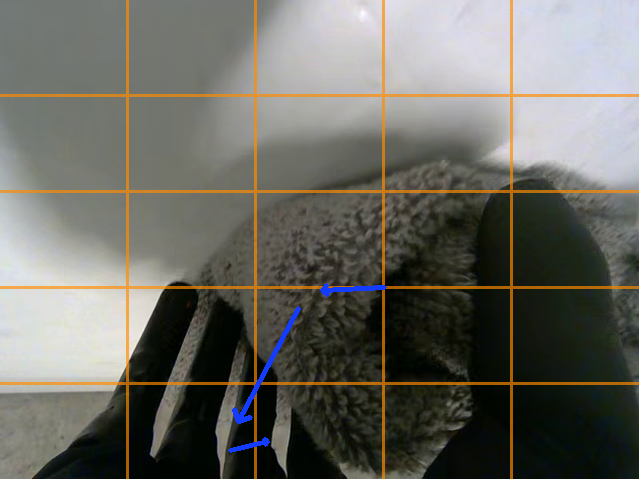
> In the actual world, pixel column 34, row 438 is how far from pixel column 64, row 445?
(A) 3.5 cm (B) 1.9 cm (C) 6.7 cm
(A) 3.5 cm
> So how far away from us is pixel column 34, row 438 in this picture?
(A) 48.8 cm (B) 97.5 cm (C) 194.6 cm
(A) 48.8 cm
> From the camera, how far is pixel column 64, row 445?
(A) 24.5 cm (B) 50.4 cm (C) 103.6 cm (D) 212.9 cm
(B) 50.4 cm
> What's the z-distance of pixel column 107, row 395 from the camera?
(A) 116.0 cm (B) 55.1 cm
(B) 55.1 cm
